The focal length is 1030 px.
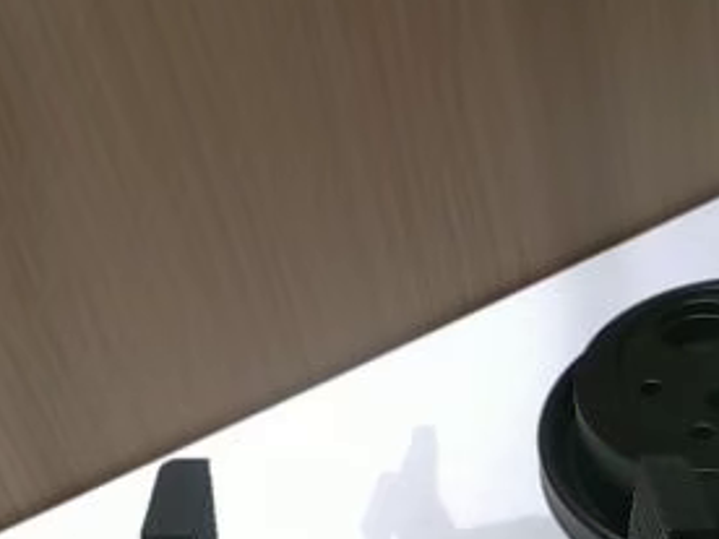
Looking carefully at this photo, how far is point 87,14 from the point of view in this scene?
331 mm

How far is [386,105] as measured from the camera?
1.276 ft

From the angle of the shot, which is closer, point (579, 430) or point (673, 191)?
point (579, 430)

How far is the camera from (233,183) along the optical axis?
374 millimetres

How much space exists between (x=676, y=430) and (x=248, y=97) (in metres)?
0.220

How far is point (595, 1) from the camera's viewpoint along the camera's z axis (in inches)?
16.18

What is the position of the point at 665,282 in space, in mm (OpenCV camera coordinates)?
(128, 5, 425)

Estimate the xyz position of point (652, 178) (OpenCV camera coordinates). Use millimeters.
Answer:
(132, -41, 460)

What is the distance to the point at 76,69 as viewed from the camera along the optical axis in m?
0.336

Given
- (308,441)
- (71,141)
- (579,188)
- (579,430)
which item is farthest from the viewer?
(579,188)

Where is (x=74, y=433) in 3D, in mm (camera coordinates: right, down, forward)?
(-106, 61, 384)

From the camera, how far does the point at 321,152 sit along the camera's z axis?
1.262 ft

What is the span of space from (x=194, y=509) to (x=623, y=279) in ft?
1.001

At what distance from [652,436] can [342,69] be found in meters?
0.222

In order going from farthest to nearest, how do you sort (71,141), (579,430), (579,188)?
1. (579,188)
2. (71,141)
3. (579,430)

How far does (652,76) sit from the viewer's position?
437 mm

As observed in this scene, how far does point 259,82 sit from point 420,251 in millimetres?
101

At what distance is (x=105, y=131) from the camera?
347 mm

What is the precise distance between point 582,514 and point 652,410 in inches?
0.95

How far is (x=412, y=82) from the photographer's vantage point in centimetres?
39.0

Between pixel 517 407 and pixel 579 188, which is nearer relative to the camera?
pixel 517 407

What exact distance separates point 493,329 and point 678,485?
26.3 cm
